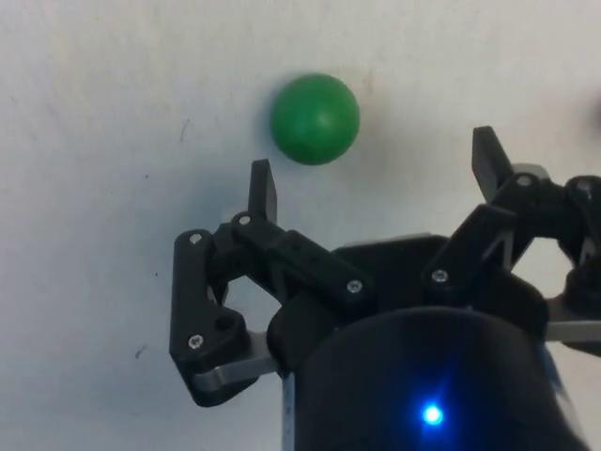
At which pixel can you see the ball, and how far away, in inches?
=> (316, 119), 10.2 inches
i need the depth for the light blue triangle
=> I don't see a light blue triangle.
